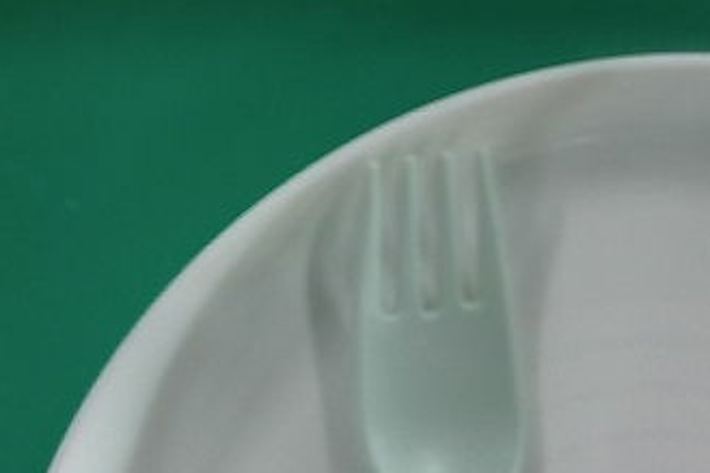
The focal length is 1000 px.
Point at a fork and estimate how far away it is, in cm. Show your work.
Pixel: (437, 342)
Edge pixels: (364, 429), (521, 416)
Apparent size = √((521 - 364)² + (429 - 416)²) = 158 px
True size ≈ 2.3 cm
Distance from the camera = focal length · true size / apparent size = 1000 · 2.3 / 158 = 14.6 cm
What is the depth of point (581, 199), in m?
0.145
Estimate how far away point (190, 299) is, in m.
0.134
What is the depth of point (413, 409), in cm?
14.3
